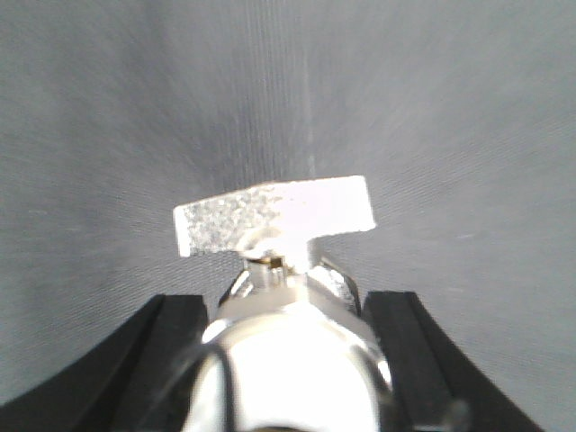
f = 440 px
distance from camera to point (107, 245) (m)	0.22
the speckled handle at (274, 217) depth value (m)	0.10
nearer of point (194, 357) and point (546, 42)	point (194, 357)
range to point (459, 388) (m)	0.08
